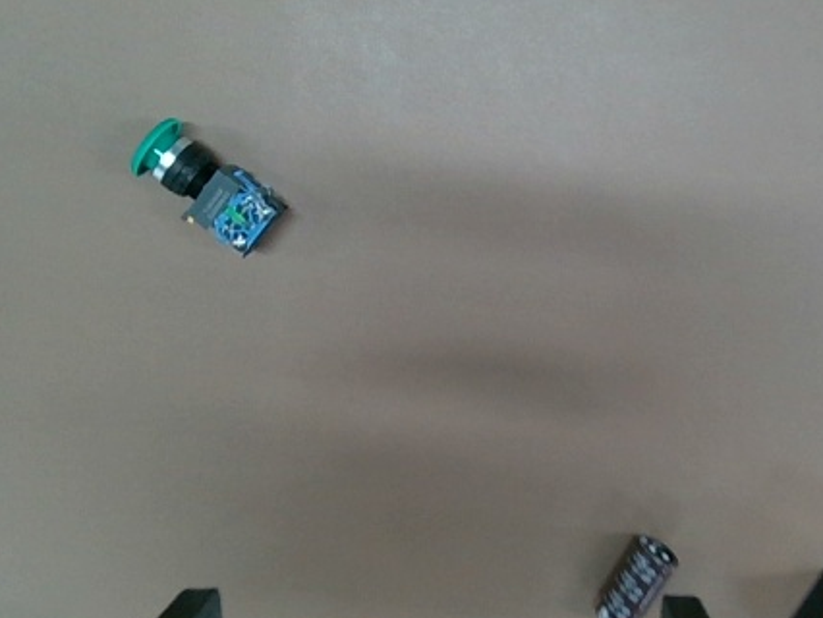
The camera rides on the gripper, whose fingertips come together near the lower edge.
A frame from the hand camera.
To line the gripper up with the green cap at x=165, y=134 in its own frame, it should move 16.5 centimetres to the left and 14.2 centimetres up.
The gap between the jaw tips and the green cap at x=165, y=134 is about 33.5 centimetres.
